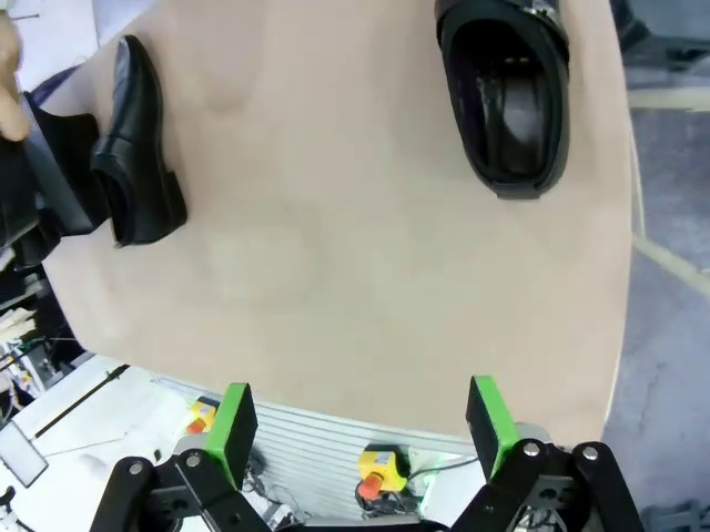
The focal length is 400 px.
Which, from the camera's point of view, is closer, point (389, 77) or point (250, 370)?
point (389, 77)

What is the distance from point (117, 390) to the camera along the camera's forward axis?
117.6cm

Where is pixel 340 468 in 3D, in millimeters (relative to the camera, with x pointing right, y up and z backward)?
(-35, -447, -853)

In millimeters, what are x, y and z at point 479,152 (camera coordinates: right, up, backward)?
(79, 77, -240)

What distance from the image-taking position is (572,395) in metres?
0.366

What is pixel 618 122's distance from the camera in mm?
246

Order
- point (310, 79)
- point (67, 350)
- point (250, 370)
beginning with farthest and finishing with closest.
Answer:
point (67, 350) → point (250, 370) → point (310, 79)

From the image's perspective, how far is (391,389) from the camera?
0.472 metres

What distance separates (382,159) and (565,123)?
0.569 feet

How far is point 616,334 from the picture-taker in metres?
0.318

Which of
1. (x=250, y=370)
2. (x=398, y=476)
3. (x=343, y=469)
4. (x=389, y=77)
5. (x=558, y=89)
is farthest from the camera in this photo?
(x=343, y=469)

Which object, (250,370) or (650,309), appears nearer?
(250,370)

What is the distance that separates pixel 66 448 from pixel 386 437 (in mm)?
1027

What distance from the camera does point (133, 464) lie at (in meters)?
0.086

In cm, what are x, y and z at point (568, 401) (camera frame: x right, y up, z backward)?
(22.6, -13.6, -37.2)

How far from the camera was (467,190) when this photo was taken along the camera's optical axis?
0.328 metres

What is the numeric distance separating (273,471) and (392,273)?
858mm

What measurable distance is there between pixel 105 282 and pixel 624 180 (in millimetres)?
829

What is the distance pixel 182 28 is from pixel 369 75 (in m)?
0.245

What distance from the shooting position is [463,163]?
1.048 ft

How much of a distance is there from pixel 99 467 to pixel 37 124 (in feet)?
2.755

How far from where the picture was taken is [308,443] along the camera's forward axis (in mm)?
859

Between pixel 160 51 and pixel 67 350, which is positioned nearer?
pixel 160 51
